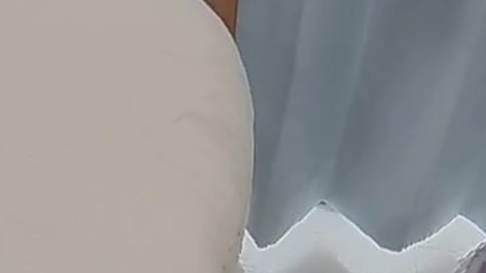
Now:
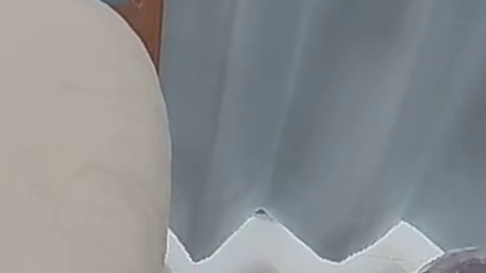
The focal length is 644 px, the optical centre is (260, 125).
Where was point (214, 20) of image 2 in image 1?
[283, 13]
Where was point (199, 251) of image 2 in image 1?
[264, 238]
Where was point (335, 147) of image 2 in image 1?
[395, 137]
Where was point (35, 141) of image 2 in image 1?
[136, 99]
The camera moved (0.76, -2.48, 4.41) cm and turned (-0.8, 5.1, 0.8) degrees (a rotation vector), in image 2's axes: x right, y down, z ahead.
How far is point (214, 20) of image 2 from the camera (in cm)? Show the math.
In image 1: (283, 13)
Lens distortion: small
Without the rotation = (283, 13) rotated by (0.8, -5.1, -0.8) degrees = (224, 4)
Disparity in y = 4 - 20 = -16 px
Pixels from centre = 4 - 125 = -121 px
Depth = (focal length * move down - pixels from centre * move ahead) / disparity = (644 * (-2.48) - (-121) * 4.41) / (-16) = (-1597.12 - (-533.61)) / (-16) = -1063.51 / (-16) = 66.5 cm
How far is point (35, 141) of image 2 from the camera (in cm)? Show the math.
In image 1: (136, 99)
Lens distortion: too large to triangulate
Depth by eye ≈ 28.9 cm
